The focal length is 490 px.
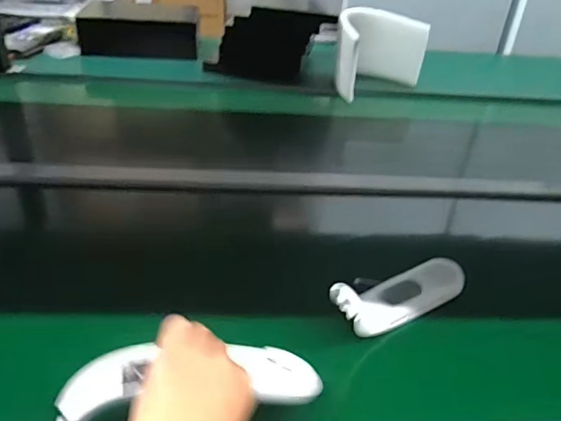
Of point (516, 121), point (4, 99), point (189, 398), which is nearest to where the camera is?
point (189, 398)

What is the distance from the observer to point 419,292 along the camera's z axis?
1.787 feet

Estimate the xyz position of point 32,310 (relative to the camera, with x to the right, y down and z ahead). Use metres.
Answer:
(-0.501, 0.202, 1.004)

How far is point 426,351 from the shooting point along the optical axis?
0.950 metres

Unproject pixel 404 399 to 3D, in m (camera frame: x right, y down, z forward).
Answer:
(0.246, 0.375, 0.972)

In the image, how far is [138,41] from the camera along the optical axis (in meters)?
1.162

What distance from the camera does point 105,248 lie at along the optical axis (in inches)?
44.40

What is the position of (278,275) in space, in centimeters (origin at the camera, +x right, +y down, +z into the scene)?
(-0.5, 16.0, 120.7)

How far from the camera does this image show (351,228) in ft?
5.025

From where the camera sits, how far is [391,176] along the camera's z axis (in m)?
1.215

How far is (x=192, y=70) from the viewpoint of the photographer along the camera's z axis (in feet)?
3.889

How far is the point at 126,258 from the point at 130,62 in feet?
1.504

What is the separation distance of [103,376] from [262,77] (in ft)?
2.922

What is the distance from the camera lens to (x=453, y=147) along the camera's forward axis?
1515mm

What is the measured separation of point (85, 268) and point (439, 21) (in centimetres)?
123.9

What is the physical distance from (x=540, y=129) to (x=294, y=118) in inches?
36.87

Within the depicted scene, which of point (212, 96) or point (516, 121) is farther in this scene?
point (516, 121)

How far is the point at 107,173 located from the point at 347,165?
1.834 feet

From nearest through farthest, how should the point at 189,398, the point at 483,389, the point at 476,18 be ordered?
1. the point at 189,398
2. the point at 483,389
3. the point at 476,18

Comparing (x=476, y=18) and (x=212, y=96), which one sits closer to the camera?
(x=212, y=96)

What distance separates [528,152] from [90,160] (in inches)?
52.96

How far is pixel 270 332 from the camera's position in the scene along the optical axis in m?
0.683

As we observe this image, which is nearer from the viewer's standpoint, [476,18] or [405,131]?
[405,131]
